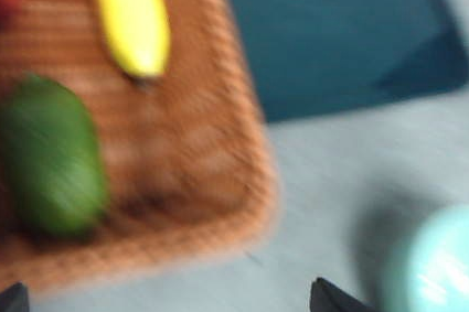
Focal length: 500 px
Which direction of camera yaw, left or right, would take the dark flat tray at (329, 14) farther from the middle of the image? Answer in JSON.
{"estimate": "left"}

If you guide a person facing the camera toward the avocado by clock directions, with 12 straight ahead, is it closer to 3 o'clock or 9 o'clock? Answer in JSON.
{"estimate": "3 o'clock"}

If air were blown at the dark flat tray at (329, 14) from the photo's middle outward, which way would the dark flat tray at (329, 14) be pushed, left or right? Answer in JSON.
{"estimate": "right"}

